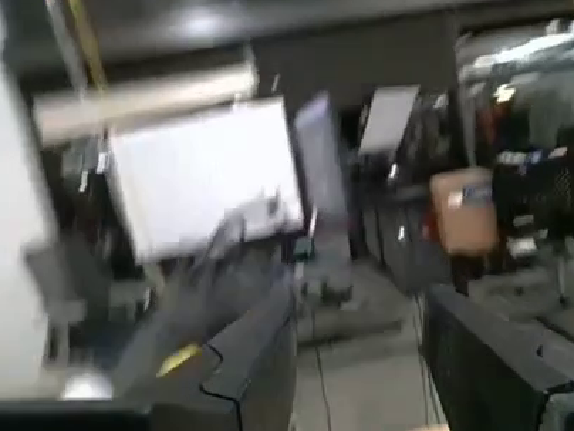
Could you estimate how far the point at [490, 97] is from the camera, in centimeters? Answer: About 347.2 cm.
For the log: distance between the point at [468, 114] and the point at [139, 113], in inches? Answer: 96.6 in or so.
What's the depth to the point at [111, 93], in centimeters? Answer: That's 336.2 cm.
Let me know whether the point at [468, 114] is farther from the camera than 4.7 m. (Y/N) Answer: N
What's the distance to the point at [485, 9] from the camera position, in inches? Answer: The point at [485, 9] sits about 134.2 in away.
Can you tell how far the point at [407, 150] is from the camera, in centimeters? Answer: I'd say 347.8 cm.
